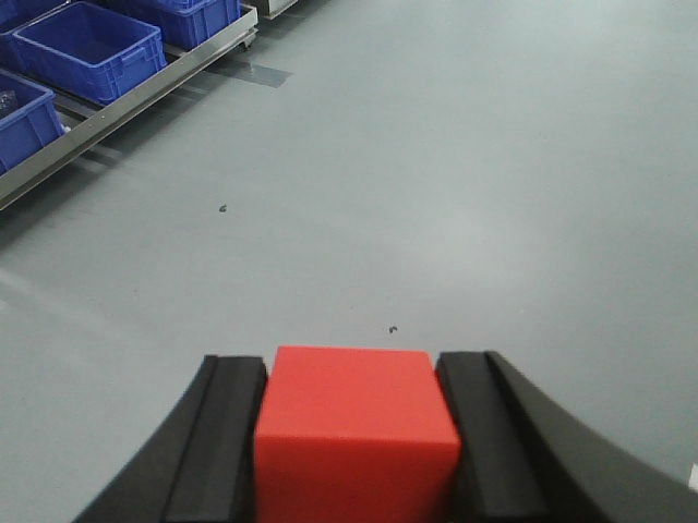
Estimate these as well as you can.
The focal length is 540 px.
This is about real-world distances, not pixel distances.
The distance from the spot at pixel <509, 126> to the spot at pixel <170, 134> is 129.1 cm.
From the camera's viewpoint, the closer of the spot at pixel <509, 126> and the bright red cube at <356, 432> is the bright red cube at <356, 432>.
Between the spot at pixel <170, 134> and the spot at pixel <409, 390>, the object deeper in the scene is the spot at pixel <170, 134>.
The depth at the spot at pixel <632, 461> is 8.1 cm.
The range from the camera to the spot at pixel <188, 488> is 8.1 cm.
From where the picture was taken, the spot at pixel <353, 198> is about 176.5 cm away.
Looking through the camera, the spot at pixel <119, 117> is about 182.7 cm away.
